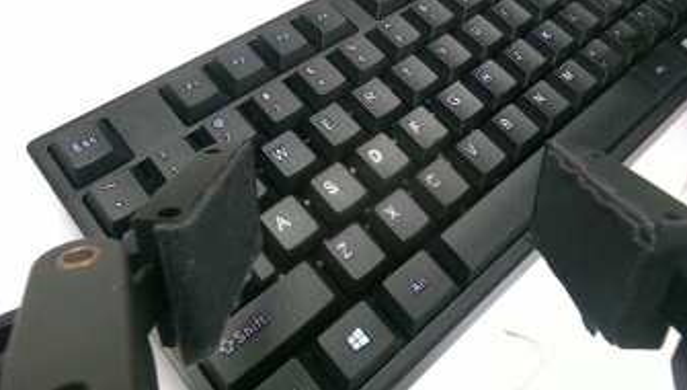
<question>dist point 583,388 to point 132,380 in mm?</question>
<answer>134</answer>
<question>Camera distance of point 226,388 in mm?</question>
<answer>113</answer>
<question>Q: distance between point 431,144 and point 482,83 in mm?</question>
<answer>36</answer>
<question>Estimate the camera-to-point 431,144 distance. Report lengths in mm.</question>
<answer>149</answer>
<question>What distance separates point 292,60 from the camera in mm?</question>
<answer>164</answer>
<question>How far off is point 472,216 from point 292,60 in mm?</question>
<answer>85</answer>
